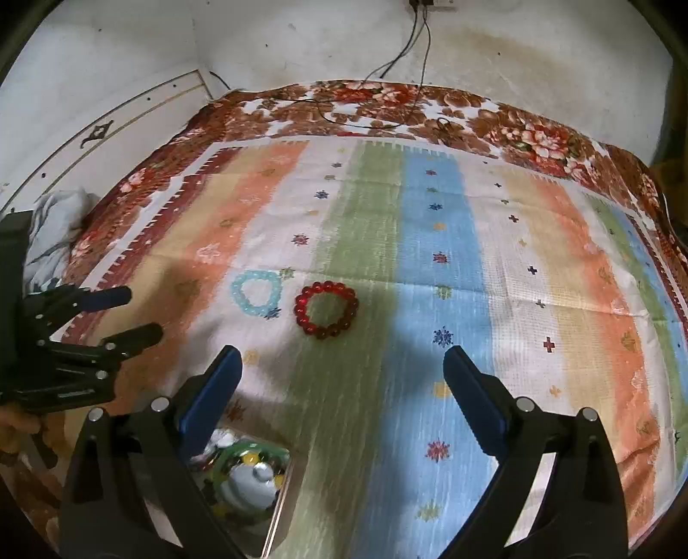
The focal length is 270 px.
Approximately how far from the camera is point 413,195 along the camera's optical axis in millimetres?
423

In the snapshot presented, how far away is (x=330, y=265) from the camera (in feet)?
1.079

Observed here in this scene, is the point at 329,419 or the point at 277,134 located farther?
the point at 277,134

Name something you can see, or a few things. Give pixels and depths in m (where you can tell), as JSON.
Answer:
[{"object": "red bracelet", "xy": [327, 310]}, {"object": "floral blanket", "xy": [387, 103], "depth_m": 0.715}, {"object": "blue bracelet", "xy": [255, 293]}, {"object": "box", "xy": [245, 473]}]

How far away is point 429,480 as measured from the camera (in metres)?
0.167

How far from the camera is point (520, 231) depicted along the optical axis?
35.9 centimetres

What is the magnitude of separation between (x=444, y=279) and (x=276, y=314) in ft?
0.663

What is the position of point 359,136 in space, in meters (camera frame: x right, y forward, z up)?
(0.038, 0.579, 0.345)

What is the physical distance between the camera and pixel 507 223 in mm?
371

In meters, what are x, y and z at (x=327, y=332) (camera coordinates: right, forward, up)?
(-0.017, 0.267, -0.055)

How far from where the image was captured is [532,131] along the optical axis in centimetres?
57.6

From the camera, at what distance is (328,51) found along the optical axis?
0.712 m

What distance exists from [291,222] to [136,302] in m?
0.267

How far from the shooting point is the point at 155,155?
2.061 ft

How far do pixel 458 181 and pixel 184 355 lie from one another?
527 mm

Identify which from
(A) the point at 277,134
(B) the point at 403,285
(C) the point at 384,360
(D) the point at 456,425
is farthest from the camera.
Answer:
(A) the point at 277,134

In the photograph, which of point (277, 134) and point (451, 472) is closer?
point (451, 472)

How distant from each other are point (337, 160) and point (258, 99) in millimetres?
584
